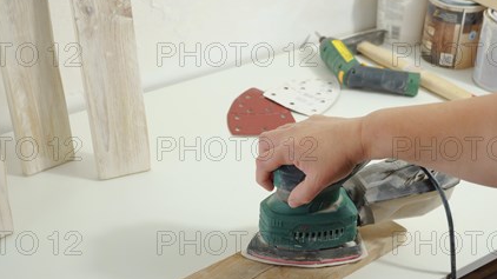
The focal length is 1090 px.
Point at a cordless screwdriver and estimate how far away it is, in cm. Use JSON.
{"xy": [365, 73], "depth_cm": 171.7}
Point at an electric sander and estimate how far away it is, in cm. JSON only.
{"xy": [339, 213], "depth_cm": 137.1}
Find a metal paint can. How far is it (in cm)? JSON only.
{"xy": [451, 30], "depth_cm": 175.5}
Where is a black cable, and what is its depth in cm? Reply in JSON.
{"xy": [454, 264], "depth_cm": 138.4}
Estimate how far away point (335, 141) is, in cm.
131.3
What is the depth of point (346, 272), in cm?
138.4
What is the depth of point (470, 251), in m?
1.426
